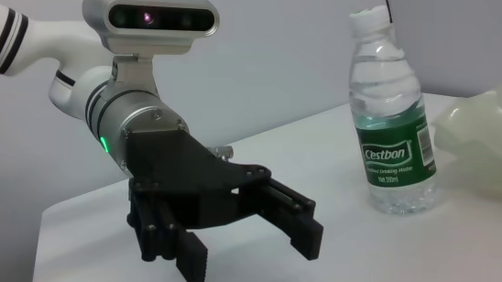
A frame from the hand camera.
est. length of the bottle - 17.7 cm
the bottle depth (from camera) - 46.4 cm
